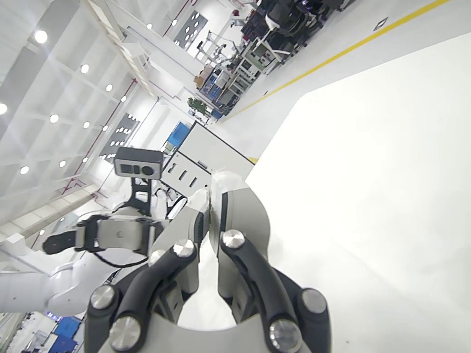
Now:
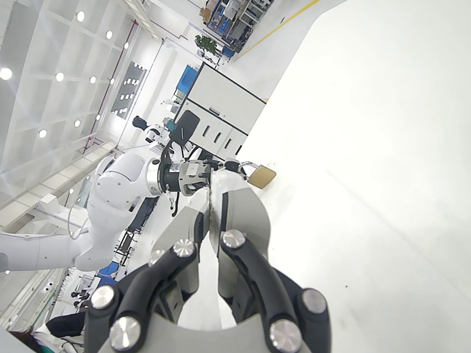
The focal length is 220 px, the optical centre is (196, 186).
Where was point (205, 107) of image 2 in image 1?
[194, 160]
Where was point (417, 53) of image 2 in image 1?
[388, 130]
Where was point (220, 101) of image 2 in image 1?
[208, 156]
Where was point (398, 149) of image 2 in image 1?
[380, 210]
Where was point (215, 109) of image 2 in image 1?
[203, 163]
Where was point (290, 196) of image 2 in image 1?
[282, 250]
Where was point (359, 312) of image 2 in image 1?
out of view
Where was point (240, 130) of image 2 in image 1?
hidden
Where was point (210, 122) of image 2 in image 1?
[197, 174]
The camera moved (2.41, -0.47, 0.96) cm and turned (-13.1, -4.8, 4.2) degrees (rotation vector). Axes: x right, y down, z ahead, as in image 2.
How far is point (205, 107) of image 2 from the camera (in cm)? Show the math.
In image 1: (194, 160)
Lens distortion: small
With the camera's turn undone = (194, 160) rotated by (13.1, 4.8, -4.2) degrees = (209, 106)
Shift in x = 209 - 205 = 4 px, too small to triangulate
Depth ~ 205.2 cm
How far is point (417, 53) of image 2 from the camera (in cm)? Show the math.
In image 1: (388, 130)
Lens distortion: too large to triangulate
Depth ~ 22.0 cm
